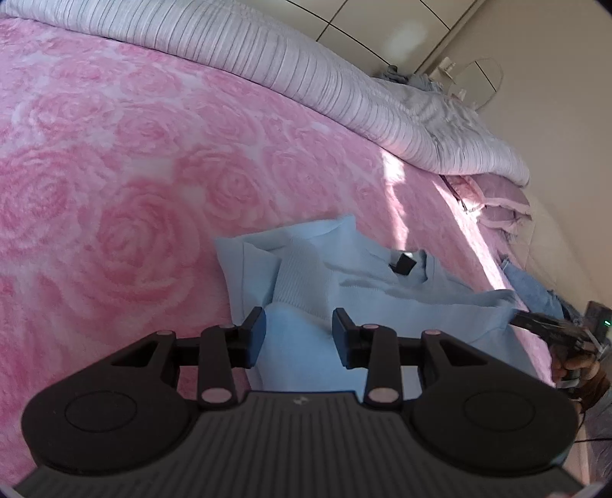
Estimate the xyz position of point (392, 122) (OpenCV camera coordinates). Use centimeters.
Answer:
(22.7, -30.7, 64.2)

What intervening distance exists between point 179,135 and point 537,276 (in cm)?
129.1

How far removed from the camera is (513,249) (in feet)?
3.318

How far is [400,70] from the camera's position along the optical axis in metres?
1.616

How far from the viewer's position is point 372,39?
5.194 feet

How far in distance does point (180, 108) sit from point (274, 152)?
14.2 centimetres

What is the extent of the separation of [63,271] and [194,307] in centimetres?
9.2

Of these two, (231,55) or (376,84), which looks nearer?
(231,55)

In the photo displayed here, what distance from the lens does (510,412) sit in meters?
0.042

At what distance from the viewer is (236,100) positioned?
416 millimetres

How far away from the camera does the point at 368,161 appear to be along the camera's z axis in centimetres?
56.7

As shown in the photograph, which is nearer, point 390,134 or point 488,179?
point 390,134

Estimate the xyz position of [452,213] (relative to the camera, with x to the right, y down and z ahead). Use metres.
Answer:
(0.421, -0.089, 0.715)

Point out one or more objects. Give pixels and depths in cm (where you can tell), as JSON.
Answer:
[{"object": "blue denim garment", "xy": [532, 291], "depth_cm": 67.2}, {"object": "pink rose-patterned blanket", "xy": [126, 199], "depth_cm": 19.6}, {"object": "rolled white striped duvet", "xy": [306, 73], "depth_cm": 51.4}, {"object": "light blue sweater", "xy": [344, 291]}]

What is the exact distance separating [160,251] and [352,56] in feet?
6.755

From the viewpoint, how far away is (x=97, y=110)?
0.768 feet

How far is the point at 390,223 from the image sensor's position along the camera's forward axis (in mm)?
438

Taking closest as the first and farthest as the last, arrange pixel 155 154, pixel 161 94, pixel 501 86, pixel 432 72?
1. pixel 155 154
2. pixel 161 94
3. pixel 501 86
4. pixel 432 72
